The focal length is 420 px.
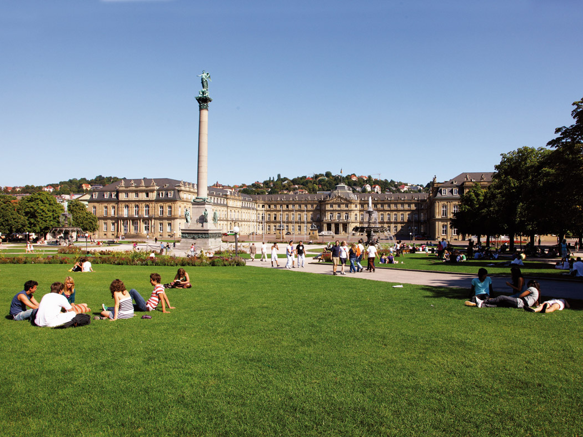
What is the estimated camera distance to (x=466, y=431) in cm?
482

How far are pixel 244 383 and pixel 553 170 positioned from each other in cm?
3133

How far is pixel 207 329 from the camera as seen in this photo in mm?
9327

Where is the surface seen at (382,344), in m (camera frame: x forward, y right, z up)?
(8.06, 1.78, -2.46)

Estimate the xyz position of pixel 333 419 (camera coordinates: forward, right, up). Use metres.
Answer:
(5.14, 0.53, -2.50)

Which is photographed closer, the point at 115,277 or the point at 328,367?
the point at 328,367

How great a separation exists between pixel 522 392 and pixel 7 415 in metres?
6.86

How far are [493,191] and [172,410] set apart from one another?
4623 centimetres

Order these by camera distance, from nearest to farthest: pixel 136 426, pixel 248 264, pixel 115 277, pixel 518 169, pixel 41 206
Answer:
pixel 136 426 → pixel 115 277 → pixel 248 264 → pixel 518 169 → pixel 41 206

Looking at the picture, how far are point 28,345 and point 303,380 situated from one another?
554cm

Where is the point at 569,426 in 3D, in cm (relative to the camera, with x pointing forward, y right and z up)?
(489, 333, -249)

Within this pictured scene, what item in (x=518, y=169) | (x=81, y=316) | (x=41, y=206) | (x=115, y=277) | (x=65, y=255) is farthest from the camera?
(x=41, y=206)

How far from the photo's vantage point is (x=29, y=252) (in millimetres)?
40845

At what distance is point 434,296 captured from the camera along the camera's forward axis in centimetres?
1367

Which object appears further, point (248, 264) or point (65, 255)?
point (65, 255)

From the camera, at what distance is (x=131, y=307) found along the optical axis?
10540 mm

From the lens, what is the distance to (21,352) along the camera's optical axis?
302 inches

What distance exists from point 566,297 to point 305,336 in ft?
33.0

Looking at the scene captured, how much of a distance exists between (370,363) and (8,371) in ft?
19.1

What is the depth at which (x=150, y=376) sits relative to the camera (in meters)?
6.50

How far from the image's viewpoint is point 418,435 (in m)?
4.74

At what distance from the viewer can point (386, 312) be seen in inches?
433

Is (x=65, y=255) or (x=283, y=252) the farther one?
(x=283, y=252)
